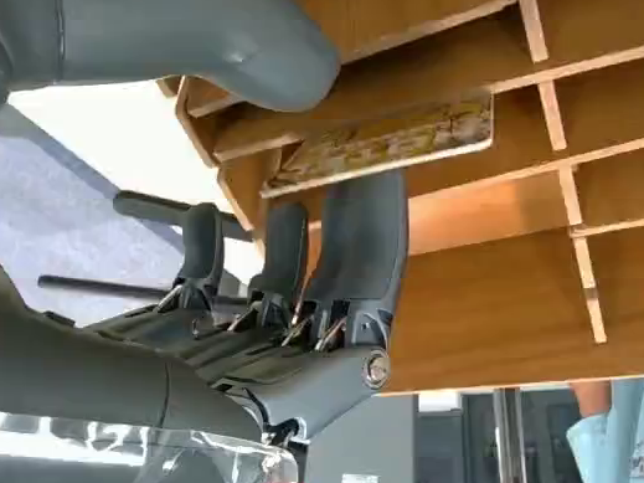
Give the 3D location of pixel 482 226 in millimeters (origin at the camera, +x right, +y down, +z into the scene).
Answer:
(68, -6, 228)

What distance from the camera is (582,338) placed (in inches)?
7.65

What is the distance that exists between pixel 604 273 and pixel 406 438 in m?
0.889

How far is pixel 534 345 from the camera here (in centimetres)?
20.2

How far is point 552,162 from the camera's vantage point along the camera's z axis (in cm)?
14.1

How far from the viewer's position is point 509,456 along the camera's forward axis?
47.87 inches

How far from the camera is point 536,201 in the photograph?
0.210 metres

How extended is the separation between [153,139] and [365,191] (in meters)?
0.199

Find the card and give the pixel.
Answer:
(387, 138)

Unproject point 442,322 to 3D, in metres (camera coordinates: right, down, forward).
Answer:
(0.051, 0.034, 0.227)

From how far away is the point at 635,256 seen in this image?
199mm

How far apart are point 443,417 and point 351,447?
112.29 inches

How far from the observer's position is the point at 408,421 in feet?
3.379

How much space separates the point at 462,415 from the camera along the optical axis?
3622 mm
